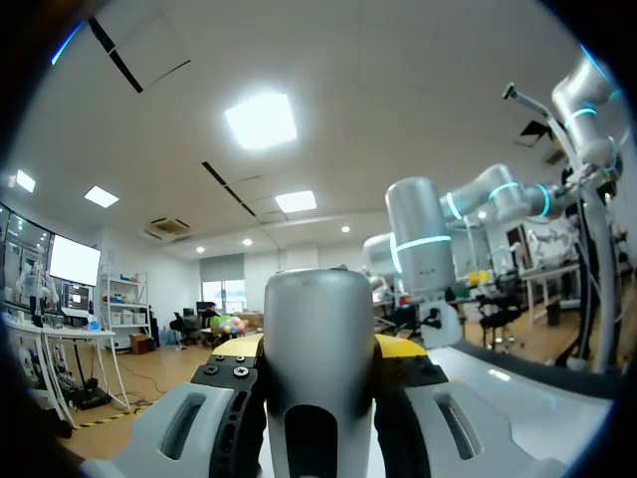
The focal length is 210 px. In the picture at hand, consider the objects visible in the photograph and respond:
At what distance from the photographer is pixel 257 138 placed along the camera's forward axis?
6.150 feet

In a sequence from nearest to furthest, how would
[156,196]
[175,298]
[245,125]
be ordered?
[245,125]
[156,196]
[175,298]

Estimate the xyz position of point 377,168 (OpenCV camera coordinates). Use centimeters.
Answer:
(77.0, -110.0, 279.2)

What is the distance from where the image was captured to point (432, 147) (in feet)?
7.612

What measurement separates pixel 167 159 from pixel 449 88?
3148 mm

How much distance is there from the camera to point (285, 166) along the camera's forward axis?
251.8 centimetres

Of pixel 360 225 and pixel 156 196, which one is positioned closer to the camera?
pixel 156 196

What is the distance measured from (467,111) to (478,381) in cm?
259.7

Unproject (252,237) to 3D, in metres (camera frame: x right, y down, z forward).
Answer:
(-1.566, -0.190, 4.460)

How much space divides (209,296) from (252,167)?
3.894m

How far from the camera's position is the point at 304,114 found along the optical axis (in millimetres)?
1746

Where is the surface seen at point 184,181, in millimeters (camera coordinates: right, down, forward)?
(-1868, -867, 2296)

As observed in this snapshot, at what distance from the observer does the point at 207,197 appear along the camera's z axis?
2823 mm

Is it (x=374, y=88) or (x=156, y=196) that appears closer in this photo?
(x=374, y=88)

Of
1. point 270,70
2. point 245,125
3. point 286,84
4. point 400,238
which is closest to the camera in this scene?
point 400,238

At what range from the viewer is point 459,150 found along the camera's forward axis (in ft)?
7.649

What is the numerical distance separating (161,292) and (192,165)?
368.7cm

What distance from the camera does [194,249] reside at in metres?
4.587

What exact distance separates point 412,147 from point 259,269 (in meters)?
4.213

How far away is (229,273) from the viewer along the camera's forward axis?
4.977 meters

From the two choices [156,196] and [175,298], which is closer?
[156,196]

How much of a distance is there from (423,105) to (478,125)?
0.942 m

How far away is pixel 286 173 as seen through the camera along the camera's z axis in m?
2.683
